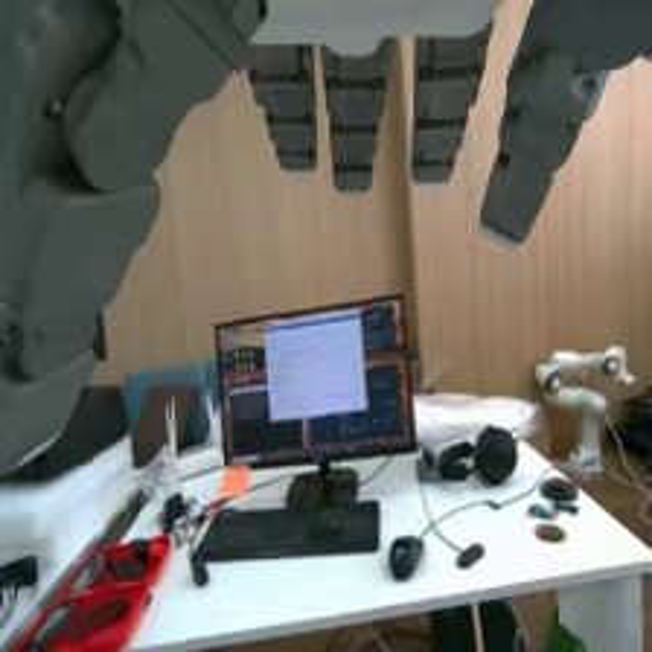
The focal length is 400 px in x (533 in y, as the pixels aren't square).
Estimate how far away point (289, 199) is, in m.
2.661
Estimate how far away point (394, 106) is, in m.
2.635
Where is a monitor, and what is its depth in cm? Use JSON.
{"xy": [315, 382], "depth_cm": 109.6}
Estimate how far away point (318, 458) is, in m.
1.088
